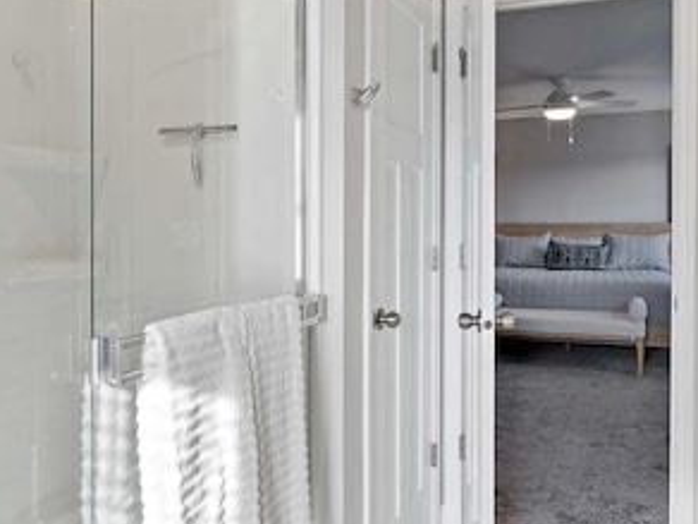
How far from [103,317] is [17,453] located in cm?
49

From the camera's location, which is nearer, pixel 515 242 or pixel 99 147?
pixel 99 147

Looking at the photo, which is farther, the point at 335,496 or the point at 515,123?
the point at 515,123

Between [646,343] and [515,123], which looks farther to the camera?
[515,123]

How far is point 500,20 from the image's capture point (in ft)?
11.5

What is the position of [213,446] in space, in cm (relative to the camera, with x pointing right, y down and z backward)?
(-27, 36, -136)

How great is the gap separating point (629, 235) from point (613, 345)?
158cm

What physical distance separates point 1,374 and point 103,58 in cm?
81

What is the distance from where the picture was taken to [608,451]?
348 centimetres

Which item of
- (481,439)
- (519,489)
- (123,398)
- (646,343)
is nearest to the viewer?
(123,398)

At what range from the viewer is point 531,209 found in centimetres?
742

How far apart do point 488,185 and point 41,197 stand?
1.19 metres

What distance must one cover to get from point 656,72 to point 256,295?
16.1 ft

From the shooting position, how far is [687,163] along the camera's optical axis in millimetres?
2219

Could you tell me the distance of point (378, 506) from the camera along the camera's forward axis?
202 cm

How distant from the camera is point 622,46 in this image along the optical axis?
15.1 ft

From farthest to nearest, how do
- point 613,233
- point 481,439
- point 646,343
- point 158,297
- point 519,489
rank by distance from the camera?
point 613,233
point 646,343
point 519,489
point 481,439
point 158,297

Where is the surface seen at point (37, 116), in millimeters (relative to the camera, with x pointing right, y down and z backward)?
(-807, -383, -1753)

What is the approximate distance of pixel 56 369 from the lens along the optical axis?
1.73 meters

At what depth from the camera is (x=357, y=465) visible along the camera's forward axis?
6.12 feet

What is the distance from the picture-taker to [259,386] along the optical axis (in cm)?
152

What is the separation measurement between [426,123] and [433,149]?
120mm

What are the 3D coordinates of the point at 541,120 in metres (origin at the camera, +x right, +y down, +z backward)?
(2.16, -1.59, -7.30)
